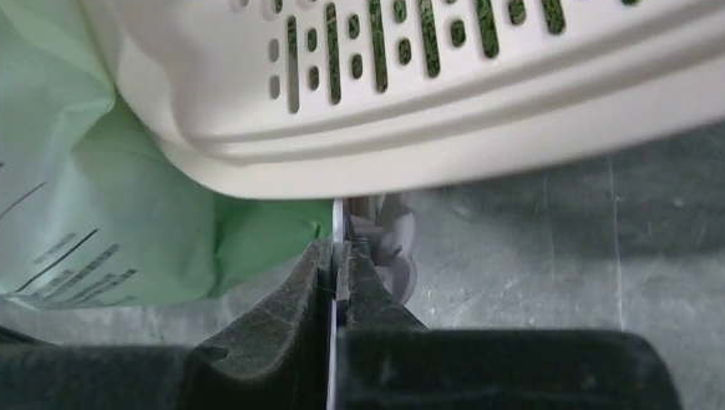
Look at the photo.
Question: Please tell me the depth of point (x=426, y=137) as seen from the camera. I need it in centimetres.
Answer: 13

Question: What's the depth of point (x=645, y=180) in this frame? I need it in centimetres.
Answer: 18

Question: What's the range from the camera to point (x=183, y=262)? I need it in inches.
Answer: 8

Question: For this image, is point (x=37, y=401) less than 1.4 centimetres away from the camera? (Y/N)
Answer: N.

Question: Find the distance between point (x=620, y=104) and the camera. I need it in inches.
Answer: 4

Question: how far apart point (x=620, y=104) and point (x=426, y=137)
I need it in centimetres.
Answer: 4

